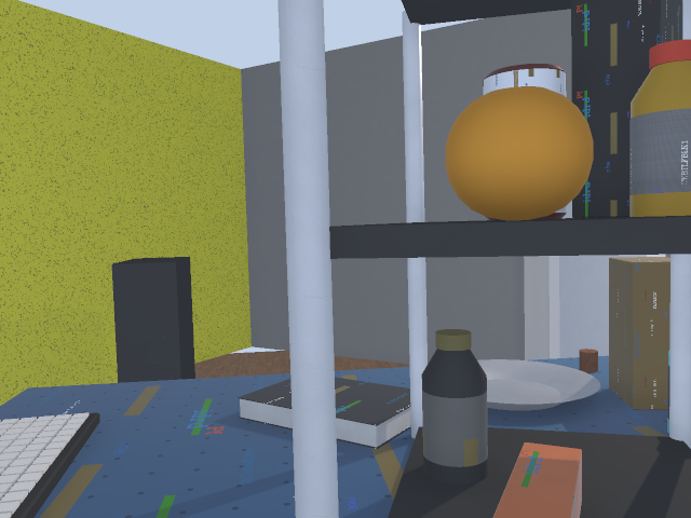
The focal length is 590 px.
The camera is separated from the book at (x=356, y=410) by 65.0cm.
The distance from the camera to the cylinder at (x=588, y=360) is 87.3cm.
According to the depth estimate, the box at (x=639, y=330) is 69.6cm from the camera.
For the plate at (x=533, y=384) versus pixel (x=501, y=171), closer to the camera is pixel (x=501, y=171).
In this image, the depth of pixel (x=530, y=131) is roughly 30.5cm.
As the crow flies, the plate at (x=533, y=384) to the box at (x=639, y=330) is 16.6cm.
